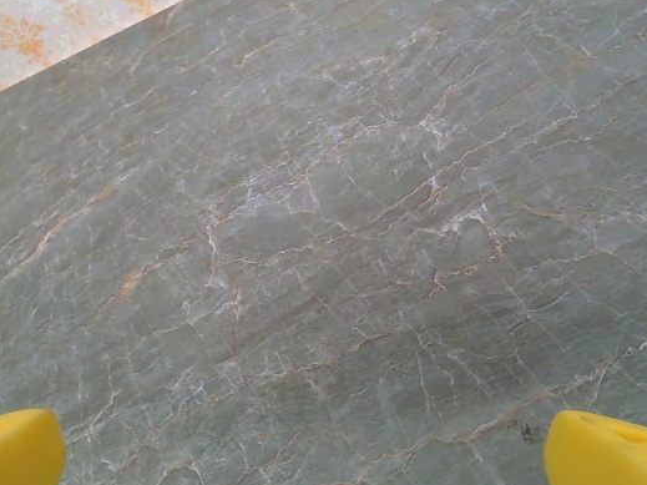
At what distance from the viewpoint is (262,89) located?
364 millimetres

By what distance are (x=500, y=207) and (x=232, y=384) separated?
158 millimetres

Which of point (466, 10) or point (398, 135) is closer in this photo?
point (398, 135)

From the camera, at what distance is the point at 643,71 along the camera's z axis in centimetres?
25.2

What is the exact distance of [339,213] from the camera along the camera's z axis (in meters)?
0.27

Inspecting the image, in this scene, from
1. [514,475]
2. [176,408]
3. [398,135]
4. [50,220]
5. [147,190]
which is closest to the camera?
[514,475]

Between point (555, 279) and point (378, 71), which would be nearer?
point (555, 279)

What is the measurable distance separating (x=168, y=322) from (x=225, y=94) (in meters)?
0.19

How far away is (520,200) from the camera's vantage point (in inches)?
9.38

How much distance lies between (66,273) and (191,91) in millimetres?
176

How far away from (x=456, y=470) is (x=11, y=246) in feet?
1.20

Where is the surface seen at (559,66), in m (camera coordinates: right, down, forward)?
(0.130, -0.097, 0.274)

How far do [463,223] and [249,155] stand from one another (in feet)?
0.51

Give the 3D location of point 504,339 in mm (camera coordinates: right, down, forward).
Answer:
(76, 41, 207)

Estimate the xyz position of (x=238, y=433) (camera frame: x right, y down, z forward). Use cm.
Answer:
(-4.0, 9.0, 22.6)

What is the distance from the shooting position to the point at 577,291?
0.21 metres

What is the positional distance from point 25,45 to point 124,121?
229mm

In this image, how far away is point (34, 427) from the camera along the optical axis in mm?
82

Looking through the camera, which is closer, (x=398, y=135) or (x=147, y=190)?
(x=398, y=135)

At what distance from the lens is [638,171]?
225 mm

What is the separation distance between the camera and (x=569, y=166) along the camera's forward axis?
0.784 feet

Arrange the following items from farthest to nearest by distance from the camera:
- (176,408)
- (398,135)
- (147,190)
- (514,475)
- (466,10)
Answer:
(147,190)
(466,10)
(398,135)
(176,408)
(514,475)

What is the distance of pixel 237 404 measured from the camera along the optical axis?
0.768 feet
